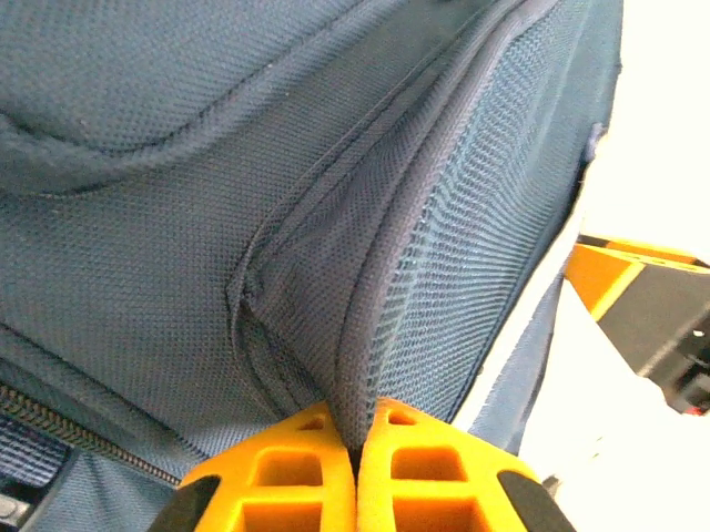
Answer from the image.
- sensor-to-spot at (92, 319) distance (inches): 3
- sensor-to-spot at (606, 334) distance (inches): 8
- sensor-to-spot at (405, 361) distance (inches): 4
